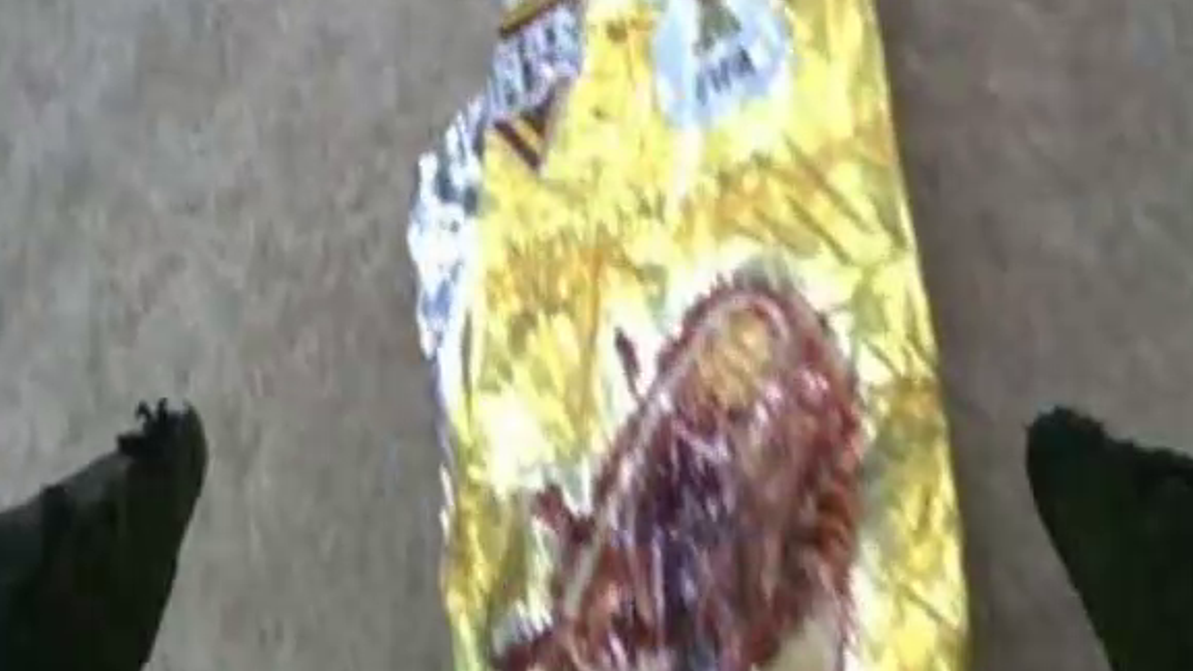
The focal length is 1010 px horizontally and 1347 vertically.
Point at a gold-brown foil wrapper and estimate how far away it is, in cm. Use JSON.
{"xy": [692, 284], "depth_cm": 13.8}
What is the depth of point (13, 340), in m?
0.21
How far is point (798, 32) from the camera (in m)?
0.14
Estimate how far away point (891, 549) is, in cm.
12.6
